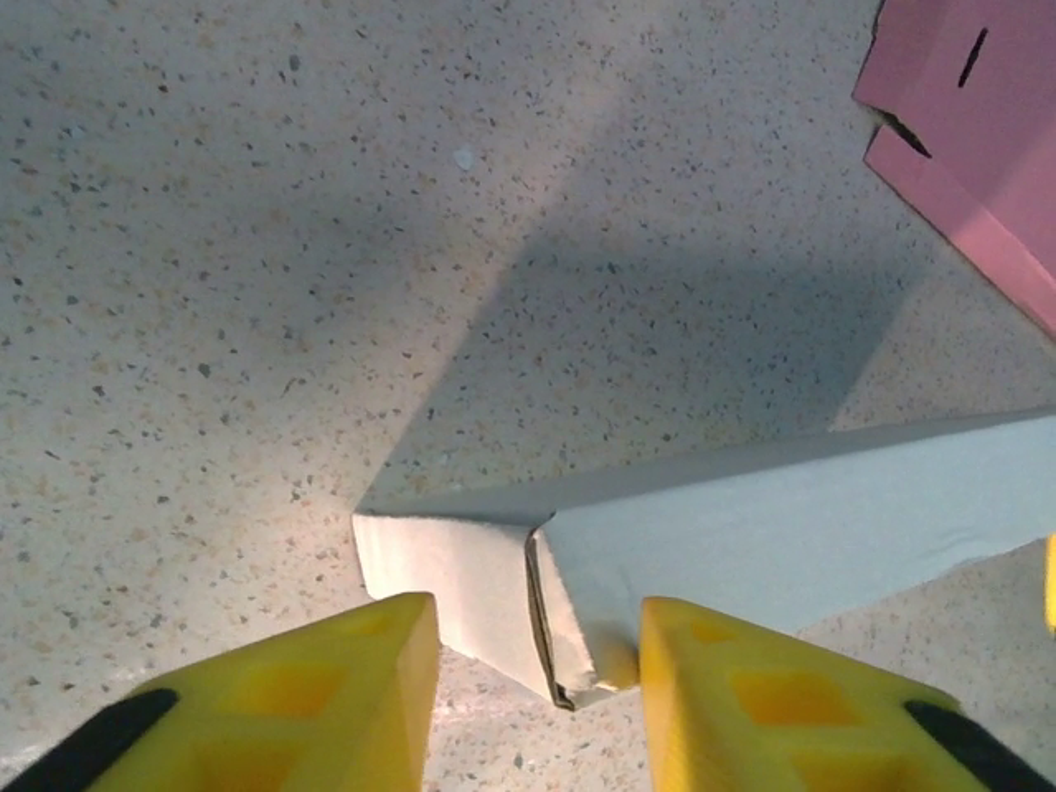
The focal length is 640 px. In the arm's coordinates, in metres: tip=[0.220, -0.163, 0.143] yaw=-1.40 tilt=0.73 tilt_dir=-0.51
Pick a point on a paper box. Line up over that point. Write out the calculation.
Paper box: pixel (959, 70)
Where the gripper would land: (473, 597)
Gap right in the picture ≈ 0.322 m
Gap up in the picture ≈ 0.232 m
Picture right, in the arm's axes = (cos(yaw), sin(yaw)) = (cos(-1.40), sin(-1.40)) = (0.170, -0.985)
Picture up, in the arm's axes = (-sin(yaw), cos(yaw)) = (0.985, 0.170)
Move = gap right × picture right + gap up × picture up = 0.322 × (0.170, -0.985) + 0.232 × (0.985, 0.170) = (0.283, -0.278) m
Goal = tip + move = (0.220, -0.163) + (0.283, -0.278) = (0.503, -0.441) m
Distance to move = √(0.283² + (-0.278)²) = 0.397 m
Lined up before the move (within 0.02 m)? 0.397 ≥ 0.02, so no
